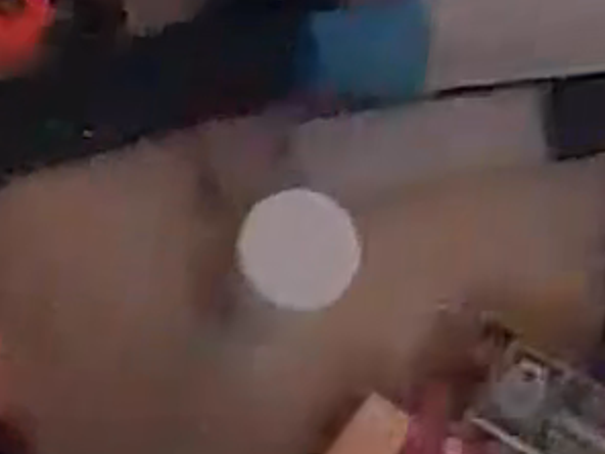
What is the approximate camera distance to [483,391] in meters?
0.409

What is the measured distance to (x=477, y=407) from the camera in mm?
408

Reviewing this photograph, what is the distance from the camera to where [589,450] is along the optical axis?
40.1 centimetres

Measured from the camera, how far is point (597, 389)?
405mm

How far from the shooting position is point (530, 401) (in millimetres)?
406

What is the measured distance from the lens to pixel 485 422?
1.338 feet

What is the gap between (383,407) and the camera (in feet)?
1.325

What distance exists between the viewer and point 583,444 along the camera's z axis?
15.79 inches
